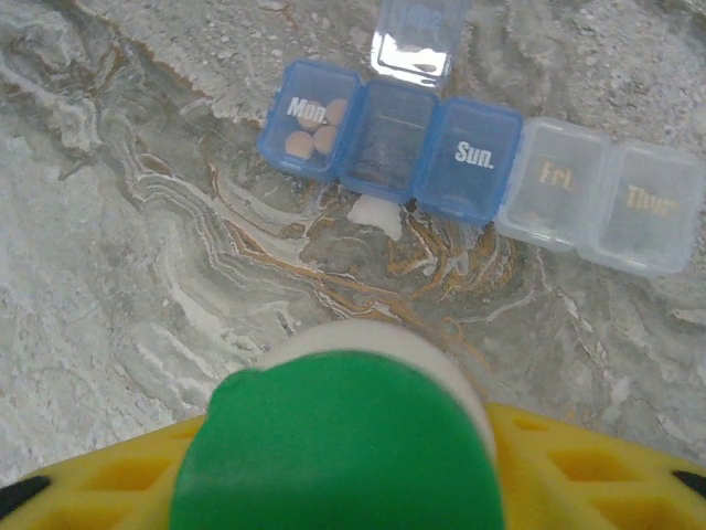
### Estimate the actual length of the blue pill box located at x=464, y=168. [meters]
0.041 meters.

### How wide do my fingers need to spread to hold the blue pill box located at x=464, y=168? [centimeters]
Close to 2.8 centimeters.

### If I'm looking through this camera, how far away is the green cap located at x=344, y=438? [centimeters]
Around 6.0 centimeters.

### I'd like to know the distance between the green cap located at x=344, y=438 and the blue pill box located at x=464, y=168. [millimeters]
I'd say 106 millimeters.

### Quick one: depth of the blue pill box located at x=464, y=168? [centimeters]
The camera is 14.1 centimeters from the blue pill box located at x=464, y=168.

